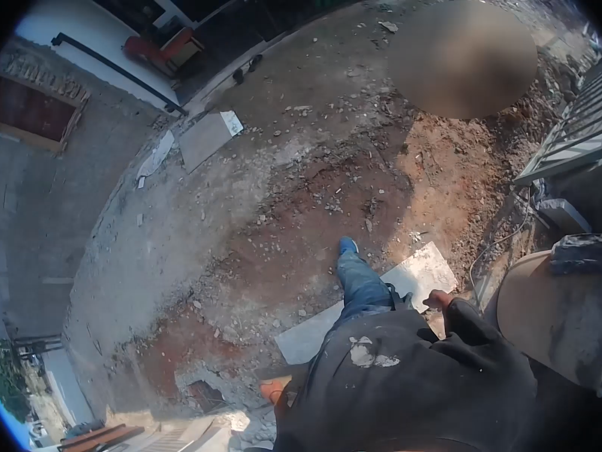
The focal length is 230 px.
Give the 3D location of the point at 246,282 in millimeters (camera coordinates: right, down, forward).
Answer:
(-376, 381, 1516)

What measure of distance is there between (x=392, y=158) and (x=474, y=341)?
1354 mm

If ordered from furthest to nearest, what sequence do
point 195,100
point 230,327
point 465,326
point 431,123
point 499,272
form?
1. point 195,100
2. point 230,327
3. point 431,123
4. point 499,272
5. point 465,326

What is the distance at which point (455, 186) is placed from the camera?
1.219 metres

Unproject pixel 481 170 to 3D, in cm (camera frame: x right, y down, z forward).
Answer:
(119.8, -37.8, 115.6)

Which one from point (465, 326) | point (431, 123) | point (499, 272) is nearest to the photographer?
point (465, 326)

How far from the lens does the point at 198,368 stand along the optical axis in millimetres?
1541

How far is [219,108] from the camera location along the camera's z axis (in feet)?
5.522

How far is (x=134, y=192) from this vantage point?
6.069 ft

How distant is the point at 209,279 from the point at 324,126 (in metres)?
1.346

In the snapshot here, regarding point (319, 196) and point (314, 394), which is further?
point (319, 196)

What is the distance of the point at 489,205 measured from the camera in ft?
3.653

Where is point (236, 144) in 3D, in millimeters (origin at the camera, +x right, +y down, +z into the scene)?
(-474, -601, 1581)

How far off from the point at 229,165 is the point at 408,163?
1221 millimetres

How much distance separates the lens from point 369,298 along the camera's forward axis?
21.92 inches

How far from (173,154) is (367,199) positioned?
1636 mm

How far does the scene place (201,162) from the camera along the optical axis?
1.632 m

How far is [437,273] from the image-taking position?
44.05 inches

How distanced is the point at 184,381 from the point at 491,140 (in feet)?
10.586

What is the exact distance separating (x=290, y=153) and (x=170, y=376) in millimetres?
2315

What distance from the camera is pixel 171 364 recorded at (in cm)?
168.7

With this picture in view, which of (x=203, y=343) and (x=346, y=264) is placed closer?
(x=346, y=264)

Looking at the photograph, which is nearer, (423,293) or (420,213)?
(423,293)
